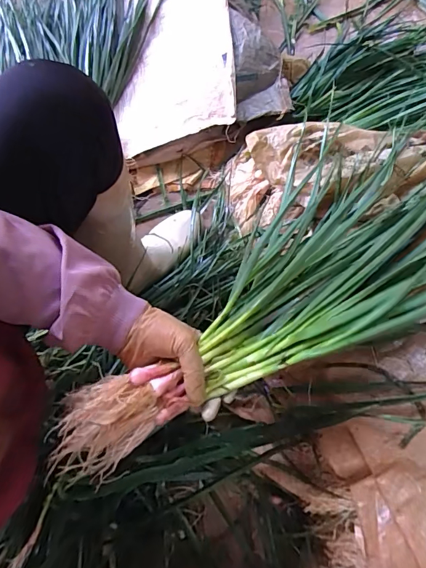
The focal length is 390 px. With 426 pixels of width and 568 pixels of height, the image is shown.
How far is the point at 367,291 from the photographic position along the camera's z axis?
0.481 metres

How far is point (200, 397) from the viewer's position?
40.4 centimetres

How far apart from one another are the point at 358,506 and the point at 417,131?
548 millimetres

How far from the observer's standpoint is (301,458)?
1.937 feet

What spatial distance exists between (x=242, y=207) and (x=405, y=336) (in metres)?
0.362

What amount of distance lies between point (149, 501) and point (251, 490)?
153 mm

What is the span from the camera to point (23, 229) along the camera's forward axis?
392 millimetres

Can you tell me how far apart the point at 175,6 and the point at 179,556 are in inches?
40.44

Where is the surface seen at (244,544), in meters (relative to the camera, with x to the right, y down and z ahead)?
(0.051, 0.370, 0.673)

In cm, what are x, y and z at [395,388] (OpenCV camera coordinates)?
(22.4, 12.0, 49.6)

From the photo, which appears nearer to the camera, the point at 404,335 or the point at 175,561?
the point at 404,335

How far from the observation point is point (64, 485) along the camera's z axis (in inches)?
24.26

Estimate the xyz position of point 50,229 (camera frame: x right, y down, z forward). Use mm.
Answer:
(-163, -59, 403)

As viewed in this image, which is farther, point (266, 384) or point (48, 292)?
point (266, 384)

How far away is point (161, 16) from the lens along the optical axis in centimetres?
80.0

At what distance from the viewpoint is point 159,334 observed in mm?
416

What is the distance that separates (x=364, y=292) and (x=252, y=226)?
285 mm

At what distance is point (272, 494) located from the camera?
0.662 metres

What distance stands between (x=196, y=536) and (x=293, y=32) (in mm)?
1053

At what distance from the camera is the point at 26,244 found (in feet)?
1.259

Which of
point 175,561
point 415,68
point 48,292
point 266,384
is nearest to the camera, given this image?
point 48,292

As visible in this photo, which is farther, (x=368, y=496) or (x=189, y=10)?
(x=189, y=10)

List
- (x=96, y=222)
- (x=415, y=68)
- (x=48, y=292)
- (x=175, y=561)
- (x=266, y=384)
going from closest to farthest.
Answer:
(x=48, y=292), (x=96, y=222), (x=266, y=384), (x=175, y=561), (x=415, y=68)
